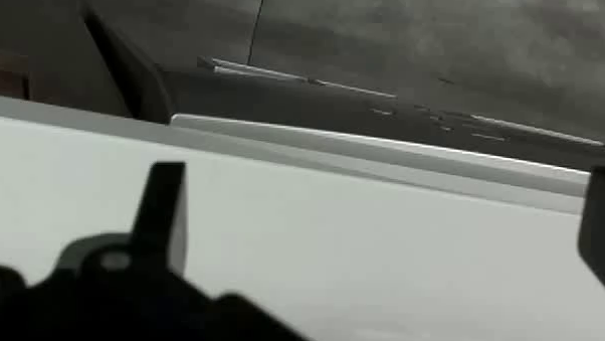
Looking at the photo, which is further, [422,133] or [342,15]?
[342,15]

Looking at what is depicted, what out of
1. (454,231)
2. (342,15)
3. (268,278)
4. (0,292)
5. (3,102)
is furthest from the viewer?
(342,15)

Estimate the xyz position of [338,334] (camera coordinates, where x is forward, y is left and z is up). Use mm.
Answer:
(419, -19, -90)

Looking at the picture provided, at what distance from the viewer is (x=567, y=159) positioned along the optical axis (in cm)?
52.0

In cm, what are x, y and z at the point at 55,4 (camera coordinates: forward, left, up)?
(115.0, 40.0, 26.8)

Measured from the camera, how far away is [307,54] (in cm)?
133.2

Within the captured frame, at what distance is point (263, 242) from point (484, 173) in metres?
0.155

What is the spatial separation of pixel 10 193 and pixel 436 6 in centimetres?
116.7

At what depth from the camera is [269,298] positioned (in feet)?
1.303

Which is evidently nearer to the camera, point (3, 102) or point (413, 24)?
point (3, 102)

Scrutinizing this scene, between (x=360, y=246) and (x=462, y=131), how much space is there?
5.65 inches

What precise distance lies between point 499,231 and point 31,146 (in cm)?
26.3

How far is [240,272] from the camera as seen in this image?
38.6cm

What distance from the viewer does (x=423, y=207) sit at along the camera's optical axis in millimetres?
413

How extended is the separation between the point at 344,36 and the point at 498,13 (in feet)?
1.051

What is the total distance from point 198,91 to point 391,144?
0.121 meters

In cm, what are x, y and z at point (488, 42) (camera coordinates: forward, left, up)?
(145.2, -36.0, 25.0)

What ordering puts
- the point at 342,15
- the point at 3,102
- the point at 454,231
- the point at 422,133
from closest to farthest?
the point at 3,102
the point at 454,231
the point at 422,133
the point at 342,15

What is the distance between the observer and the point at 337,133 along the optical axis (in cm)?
43.6

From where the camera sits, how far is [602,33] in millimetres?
1532

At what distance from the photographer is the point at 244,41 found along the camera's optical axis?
128.3 centimetres

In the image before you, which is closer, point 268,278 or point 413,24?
point 268,278

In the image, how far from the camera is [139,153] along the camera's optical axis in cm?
34.7
